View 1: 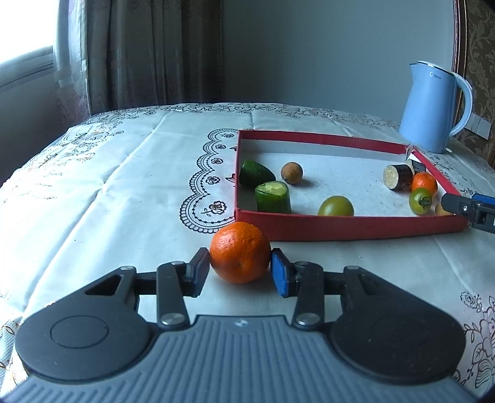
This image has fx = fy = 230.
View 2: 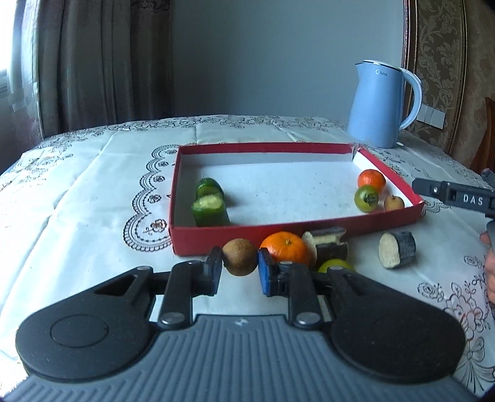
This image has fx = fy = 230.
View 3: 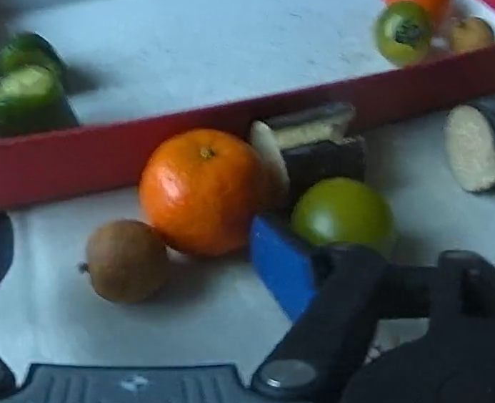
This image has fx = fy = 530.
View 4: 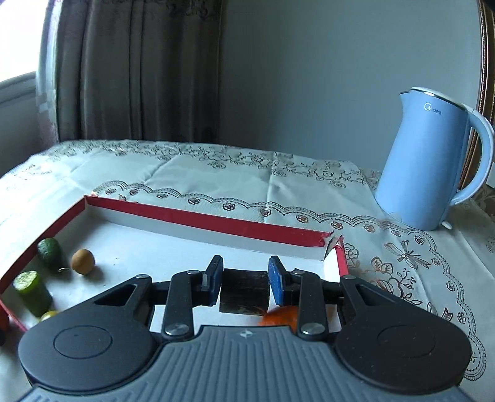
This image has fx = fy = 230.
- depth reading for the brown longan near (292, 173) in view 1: 0.261 m
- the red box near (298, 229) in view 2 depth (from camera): 0.193 m
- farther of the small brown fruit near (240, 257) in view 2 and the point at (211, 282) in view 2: The small brown fruit near (240, 257) in view 2
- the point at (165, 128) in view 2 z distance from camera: 0.519 m
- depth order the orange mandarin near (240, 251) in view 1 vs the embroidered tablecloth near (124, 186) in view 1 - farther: The embroidered tablecloth
